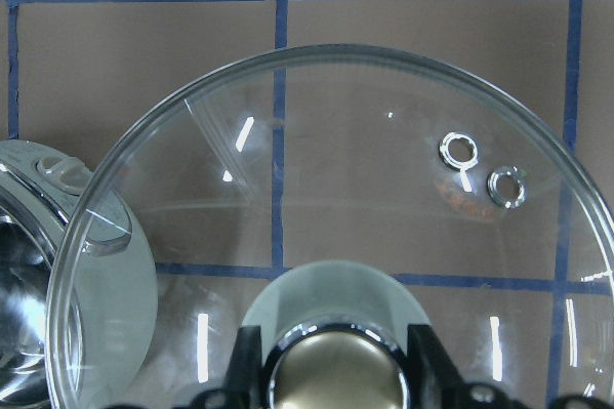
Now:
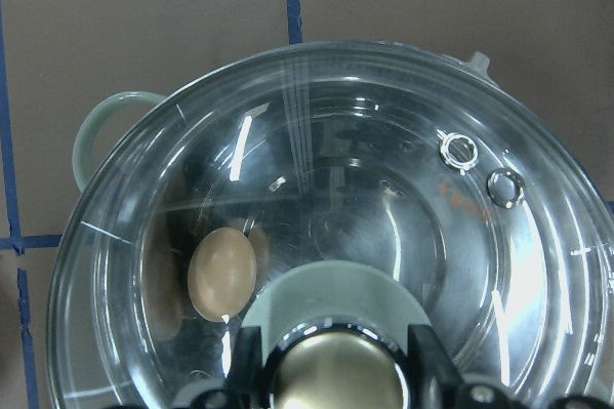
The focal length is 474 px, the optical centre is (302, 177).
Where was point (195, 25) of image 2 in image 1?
out of view
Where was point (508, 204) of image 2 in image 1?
moved
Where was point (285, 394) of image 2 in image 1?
moved
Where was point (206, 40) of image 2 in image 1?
out of view
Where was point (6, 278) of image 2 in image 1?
out of view
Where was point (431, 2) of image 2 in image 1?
[117, 93]
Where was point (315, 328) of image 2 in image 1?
moved
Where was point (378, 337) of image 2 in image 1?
moved
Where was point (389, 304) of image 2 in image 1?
moved
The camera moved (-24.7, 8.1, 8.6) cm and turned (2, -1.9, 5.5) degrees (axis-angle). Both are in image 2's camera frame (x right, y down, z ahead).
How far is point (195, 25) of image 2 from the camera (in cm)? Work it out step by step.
Match in image 1: out of view, so can't triangulate
Depth ~ 36.2 cm
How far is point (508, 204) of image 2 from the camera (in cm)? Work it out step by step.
Match in image 1: it moved, so can't triangulate
Depth ~ 24.1 cm
